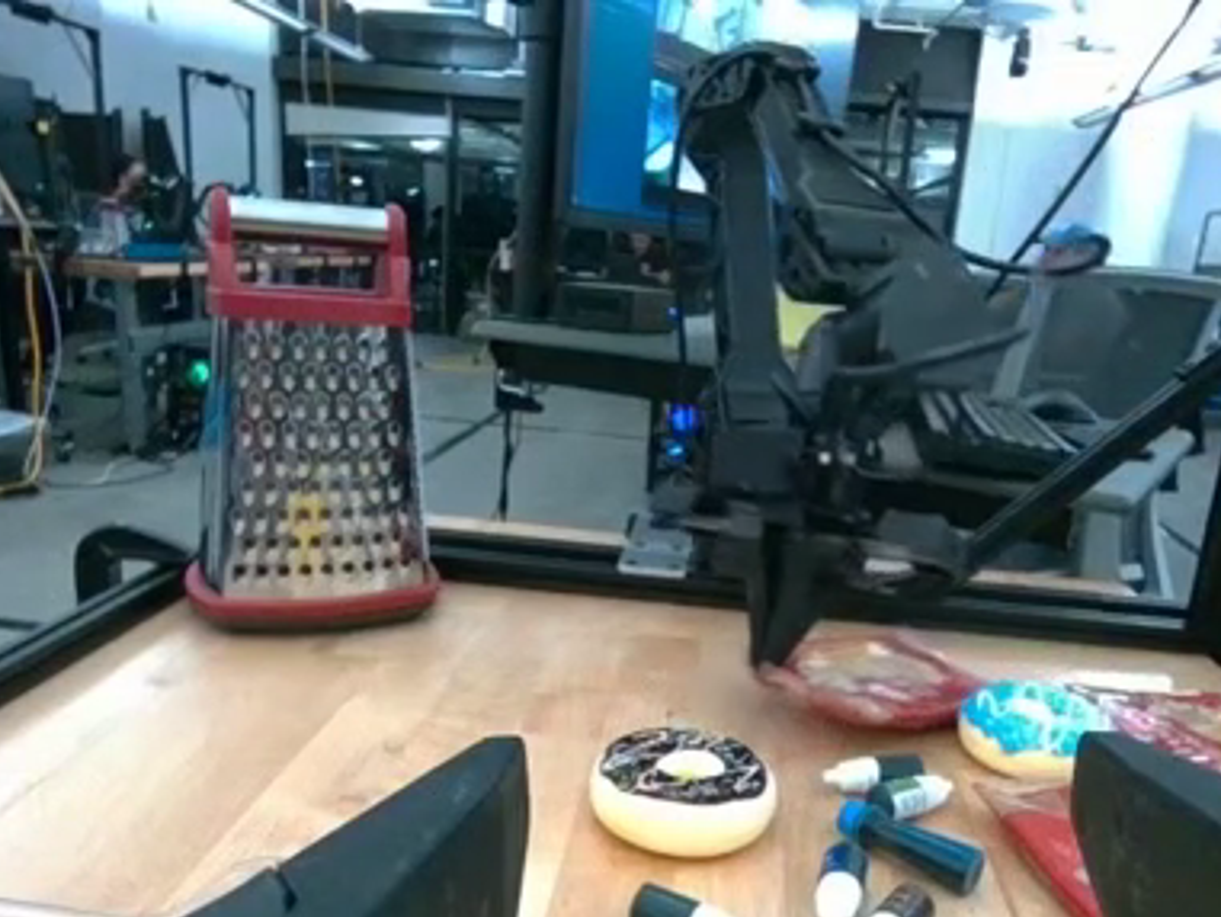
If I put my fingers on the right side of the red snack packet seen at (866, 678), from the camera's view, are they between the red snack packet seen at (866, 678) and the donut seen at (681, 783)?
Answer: no
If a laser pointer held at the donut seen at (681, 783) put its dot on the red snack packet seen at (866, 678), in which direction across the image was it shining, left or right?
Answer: right
